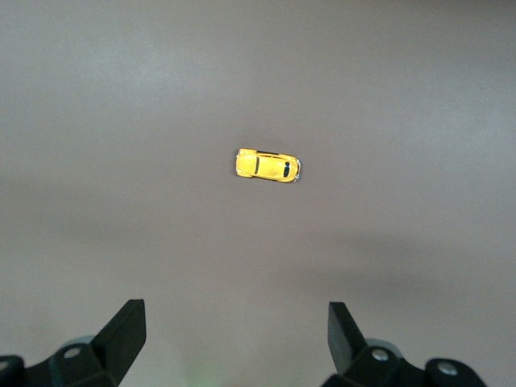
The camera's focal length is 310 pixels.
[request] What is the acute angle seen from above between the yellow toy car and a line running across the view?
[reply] 7 degrees
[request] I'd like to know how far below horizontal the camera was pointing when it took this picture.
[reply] 80 degrees
